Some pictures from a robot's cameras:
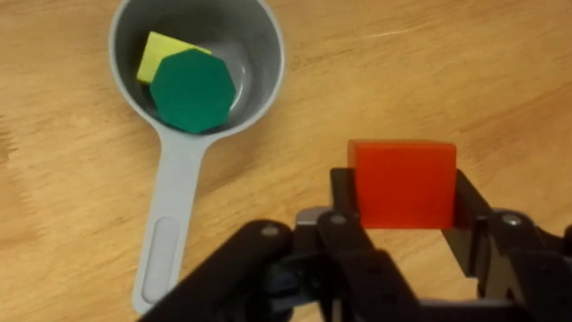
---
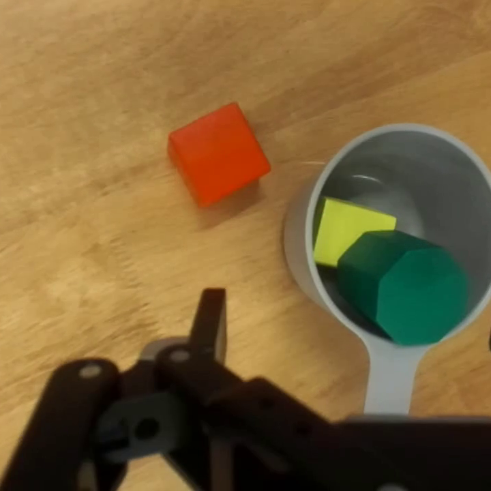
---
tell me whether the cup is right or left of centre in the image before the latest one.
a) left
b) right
a) left
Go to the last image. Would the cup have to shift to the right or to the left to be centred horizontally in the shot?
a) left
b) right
a) left
